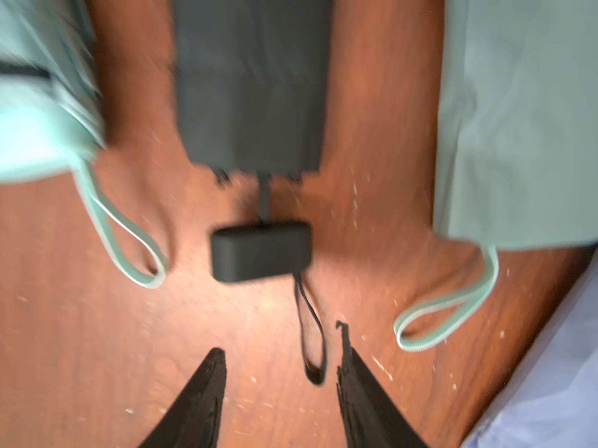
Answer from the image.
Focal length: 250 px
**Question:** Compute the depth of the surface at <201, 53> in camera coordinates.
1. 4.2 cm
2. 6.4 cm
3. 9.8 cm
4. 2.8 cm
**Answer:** 3

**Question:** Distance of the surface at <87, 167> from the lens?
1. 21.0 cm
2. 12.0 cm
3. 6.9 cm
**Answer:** 2

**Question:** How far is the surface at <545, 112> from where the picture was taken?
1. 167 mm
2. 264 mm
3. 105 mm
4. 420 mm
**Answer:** 3

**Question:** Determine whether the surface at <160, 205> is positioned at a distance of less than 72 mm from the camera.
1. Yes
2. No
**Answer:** 2

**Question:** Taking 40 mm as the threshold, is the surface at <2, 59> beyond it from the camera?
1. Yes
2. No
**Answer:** 1

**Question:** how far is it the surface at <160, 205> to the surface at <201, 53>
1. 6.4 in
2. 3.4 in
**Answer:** 2

